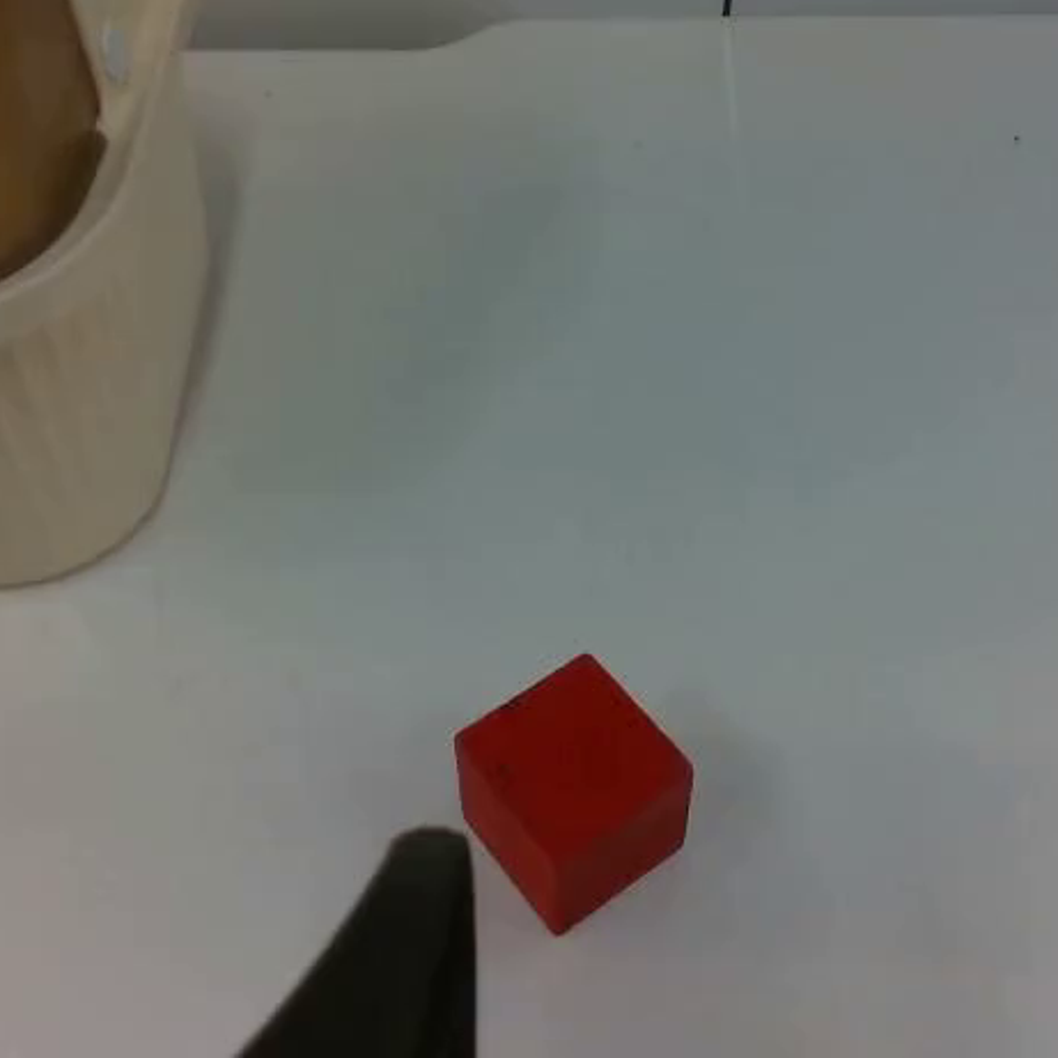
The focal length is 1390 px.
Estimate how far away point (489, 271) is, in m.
0.599
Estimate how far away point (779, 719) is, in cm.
44.6
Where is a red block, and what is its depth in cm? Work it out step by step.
Position in the image: (574, 788)
Edges: (511, 700), (640, 876)
Apparent size = sqrt((640 - 511)**2 + (876 - 700)**2) = 218 px
Real size ~ 6.4 cm
Distance = focal length * real size / apparent size = 1390 * 6.4 / 218 = 40.8 cm
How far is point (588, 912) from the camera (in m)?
0.402
